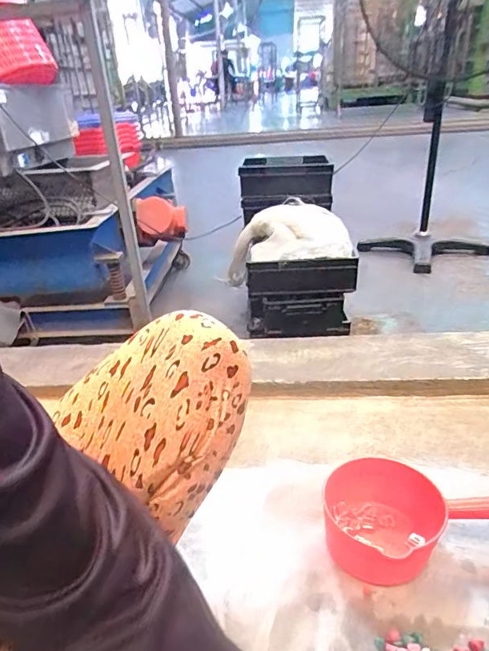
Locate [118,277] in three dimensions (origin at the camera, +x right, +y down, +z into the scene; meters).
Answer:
(-0.398, -0.148, 1.486)

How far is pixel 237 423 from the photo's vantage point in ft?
1.371

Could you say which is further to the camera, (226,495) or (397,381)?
(397,381)

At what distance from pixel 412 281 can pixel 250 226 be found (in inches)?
37.86

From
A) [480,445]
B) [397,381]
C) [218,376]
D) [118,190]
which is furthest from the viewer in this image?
[118,190]

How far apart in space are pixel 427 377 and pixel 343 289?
421 millimetres

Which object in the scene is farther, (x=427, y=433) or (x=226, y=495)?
(x=427, y=433)

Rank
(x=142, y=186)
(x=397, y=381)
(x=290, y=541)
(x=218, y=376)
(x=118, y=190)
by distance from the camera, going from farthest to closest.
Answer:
1. (x=142, y=186)
2. (x=118, y=190)
3. (x=397, y=381)
4. (x=290, y=541)
5. (x=218, y=376)

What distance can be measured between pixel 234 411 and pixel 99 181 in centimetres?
124.9

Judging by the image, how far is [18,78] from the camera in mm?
1426

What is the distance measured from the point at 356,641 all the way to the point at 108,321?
123.0cm

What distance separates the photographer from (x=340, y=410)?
1091mm

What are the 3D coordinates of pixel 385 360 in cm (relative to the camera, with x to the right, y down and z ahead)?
(35.4, 8.9, 119.3)

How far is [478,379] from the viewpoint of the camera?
1110 mm

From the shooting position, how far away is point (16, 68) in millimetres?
1413

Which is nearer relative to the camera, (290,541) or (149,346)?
(149,346)

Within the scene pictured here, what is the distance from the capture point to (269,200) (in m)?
1.715

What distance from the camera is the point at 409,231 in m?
2.523

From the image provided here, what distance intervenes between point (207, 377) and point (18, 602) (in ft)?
0.664

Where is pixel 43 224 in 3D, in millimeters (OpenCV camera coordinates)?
(-636, -318, 1502)

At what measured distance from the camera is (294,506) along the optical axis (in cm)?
64.3

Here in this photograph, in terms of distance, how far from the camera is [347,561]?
567mm

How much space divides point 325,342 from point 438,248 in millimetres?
1459
